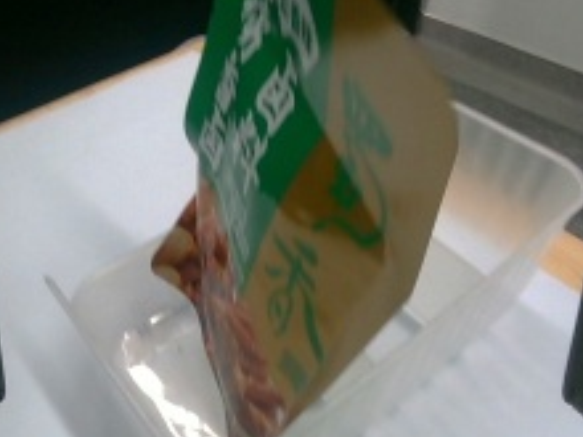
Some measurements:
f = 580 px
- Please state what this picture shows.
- The picture shows a green and tan printed food package standing upright at a clear plastic container on a white table.
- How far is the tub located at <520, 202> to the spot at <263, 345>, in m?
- Somewhere around 0.187 m.
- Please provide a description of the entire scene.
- A printed package with green and tan areas and a picture of brown food is upright in or just above a translucent plastic container. The container rests on a white table with a wood-coloured edge. The background is dark on the left and grey on the right, and small dark shapes are visible at the left and right edges of the view.
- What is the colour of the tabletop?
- The tabletop is white.
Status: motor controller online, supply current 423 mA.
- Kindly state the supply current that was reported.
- The reported supply current is 423 mA.
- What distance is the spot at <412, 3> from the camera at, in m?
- The depth is 1.967 m.
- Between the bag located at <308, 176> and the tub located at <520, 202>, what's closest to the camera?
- The bag, it seems.
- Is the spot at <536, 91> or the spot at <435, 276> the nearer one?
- That's the spot at <435, 276>.
